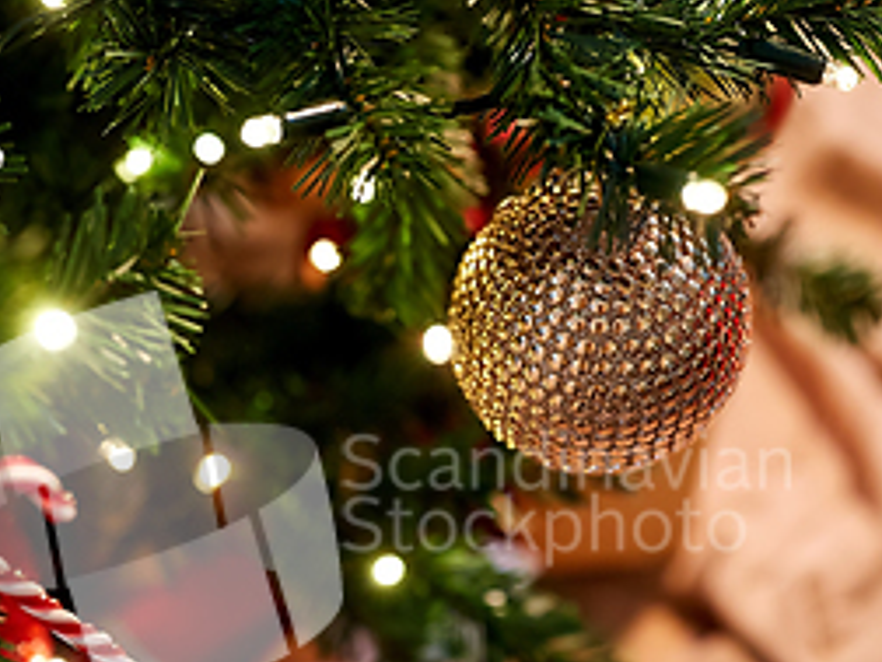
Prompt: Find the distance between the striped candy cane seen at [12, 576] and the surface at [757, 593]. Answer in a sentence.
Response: The estimated distance from the surface at [757, 593] to the striped candy cane seen at [12, 576] is 50 cm.

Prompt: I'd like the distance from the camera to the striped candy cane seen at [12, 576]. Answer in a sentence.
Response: The striped candy cane seen at [12, 576] sits 35 cm from the camera.

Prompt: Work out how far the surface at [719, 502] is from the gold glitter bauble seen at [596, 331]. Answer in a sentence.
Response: In the real scene, the surface at [719, 502] and the gold glitter bauble seen at [596, 331] are separated by 45 cm, point to point.

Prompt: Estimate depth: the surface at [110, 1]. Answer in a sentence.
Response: The estimated depth of the surface at [110, 1] from the camera is 36 cm.

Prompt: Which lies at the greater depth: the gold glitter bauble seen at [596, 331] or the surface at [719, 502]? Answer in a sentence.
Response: Of the gold glitter bauble seen at [596, 331] and the surface at [719, 502], the more remote from the camera is the surface at [719, 502].

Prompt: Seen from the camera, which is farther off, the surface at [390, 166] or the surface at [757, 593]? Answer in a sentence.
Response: Of the surface at [390, 166] and the surface at [757, 593], the one with the larger depth is the surface at [757, 593].

